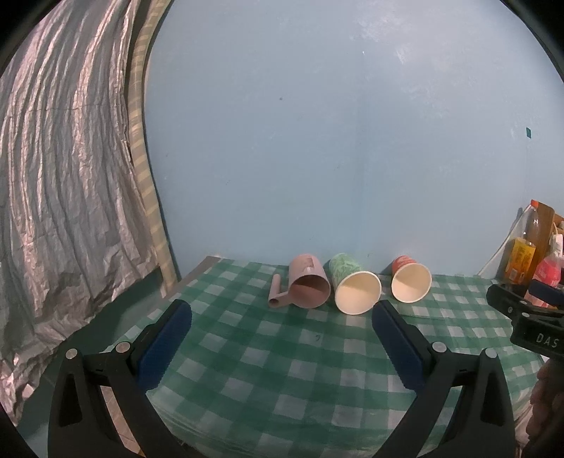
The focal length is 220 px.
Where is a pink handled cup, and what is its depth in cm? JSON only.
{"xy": [308, 287], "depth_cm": 41.7}
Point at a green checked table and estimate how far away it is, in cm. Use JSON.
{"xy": [282, 356], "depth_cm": 27.4}
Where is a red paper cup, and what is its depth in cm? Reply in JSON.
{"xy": [411, 280], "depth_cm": 39.4}
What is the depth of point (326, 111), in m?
0.391
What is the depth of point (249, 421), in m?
0.175
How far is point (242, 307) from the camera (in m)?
0.373
